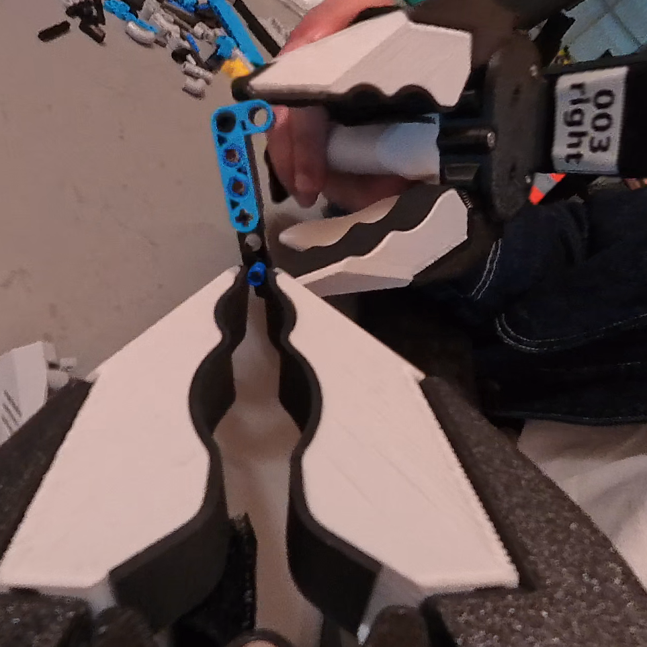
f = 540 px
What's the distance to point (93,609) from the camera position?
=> 59mm.
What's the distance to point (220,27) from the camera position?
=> 464mm.
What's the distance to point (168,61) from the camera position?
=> 378mm.
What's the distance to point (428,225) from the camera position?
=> 200mm.
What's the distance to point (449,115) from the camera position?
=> 219mm.
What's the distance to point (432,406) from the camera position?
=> 92mm.
